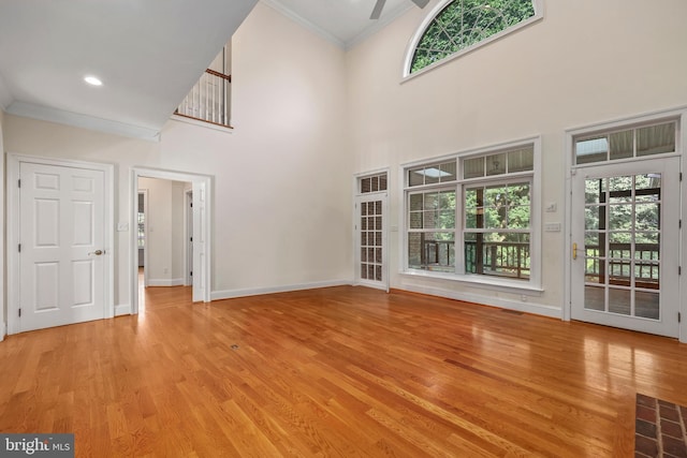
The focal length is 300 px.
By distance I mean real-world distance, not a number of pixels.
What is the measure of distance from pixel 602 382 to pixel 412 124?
4574mm

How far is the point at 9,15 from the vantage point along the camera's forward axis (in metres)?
2.07

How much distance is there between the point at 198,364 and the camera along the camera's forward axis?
8.73ft

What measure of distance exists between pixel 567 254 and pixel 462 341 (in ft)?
6.48

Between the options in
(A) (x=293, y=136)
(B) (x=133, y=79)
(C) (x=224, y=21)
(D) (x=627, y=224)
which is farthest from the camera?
(A) (x=293, y=136)

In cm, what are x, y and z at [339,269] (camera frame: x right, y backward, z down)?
(-8, -666, 90)

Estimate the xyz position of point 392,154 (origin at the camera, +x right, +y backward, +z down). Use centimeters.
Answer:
(96, -595, -145)

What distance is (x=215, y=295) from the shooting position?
16.6 feet

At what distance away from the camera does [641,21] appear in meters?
3.40

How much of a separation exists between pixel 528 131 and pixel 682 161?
1572 mm

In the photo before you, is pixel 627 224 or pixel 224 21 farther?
pixel 627 224

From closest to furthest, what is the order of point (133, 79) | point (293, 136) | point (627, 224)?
point (133, 79), point (627, 224), point (293, 136)

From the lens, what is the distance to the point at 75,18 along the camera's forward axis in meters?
2.11

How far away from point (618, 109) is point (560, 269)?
2.00m

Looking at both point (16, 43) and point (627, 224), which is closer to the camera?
point (16, 43)

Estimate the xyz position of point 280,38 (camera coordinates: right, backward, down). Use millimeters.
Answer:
(-1221, -5902, -3716)

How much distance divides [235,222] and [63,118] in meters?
2.54

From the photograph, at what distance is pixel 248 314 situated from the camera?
4.27m

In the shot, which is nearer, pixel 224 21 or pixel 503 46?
pixel 224 21

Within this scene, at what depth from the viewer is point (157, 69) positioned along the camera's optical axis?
2773 mm

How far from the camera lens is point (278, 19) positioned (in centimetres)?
586

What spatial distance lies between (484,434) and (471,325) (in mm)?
2145

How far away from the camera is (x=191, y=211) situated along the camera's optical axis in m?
6.73
